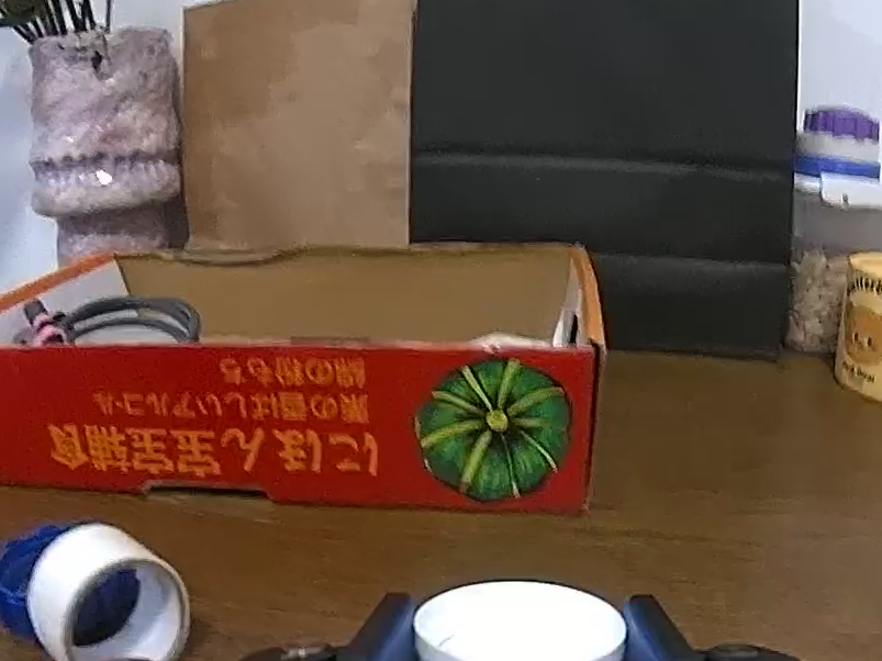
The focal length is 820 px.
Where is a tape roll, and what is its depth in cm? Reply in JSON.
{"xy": [155, 631], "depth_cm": 22.3}
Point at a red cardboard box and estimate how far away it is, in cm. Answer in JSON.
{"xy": [417, 373], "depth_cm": 30.0}
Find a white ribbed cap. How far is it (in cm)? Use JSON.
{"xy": [521, 656], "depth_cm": 12.1}
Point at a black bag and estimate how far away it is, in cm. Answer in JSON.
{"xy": [606, 36], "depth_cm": 47.7}
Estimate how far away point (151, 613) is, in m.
0.225
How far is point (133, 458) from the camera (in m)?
0.319
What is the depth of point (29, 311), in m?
0.386
